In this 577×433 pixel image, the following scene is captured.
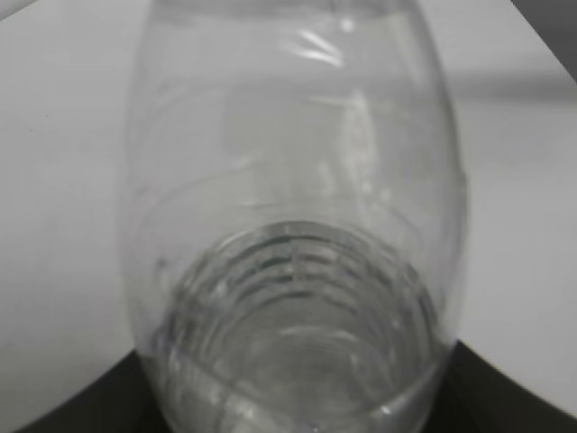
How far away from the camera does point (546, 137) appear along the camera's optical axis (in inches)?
10.75

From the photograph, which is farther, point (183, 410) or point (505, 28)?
point (505, 28)

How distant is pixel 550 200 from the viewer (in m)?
0.229

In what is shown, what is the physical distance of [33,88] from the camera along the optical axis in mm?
345

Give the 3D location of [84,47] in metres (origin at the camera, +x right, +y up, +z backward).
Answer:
(-0.187, 0.141, -0.409)

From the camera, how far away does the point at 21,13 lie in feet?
1.607

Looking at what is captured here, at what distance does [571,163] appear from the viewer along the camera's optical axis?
0.252 m

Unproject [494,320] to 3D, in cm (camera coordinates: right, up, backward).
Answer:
(7.9, -4.6, -17.1)

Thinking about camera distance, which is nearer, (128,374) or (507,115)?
(128,374)

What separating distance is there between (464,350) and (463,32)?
389 millimetres

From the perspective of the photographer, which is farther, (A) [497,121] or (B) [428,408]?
(A) [497,121]

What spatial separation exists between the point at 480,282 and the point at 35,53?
407 mm

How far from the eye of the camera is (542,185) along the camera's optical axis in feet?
0.782

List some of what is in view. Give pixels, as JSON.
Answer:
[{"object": "bottle", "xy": [297, 234]}]

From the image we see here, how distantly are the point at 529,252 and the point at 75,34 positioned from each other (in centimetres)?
43.3

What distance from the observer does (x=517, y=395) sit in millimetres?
74

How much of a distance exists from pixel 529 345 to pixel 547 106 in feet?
0.658

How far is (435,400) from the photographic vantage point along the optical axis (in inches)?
3.45
